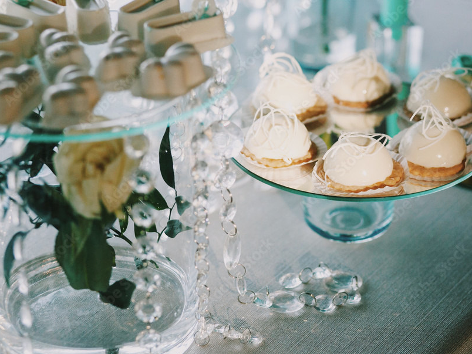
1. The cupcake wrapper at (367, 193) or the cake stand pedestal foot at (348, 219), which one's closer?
The cupcake wrapper
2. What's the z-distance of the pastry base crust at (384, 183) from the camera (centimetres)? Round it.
71 cm
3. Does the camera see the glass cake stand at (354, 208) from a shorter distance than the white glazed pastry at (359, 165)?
No
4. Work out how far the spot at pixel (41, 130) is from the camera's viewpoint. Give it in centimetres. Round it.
56 cm
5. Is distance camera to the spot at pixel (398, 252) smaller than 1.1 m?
Yes
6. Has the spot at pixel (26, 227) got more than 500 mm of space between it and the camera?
Yes
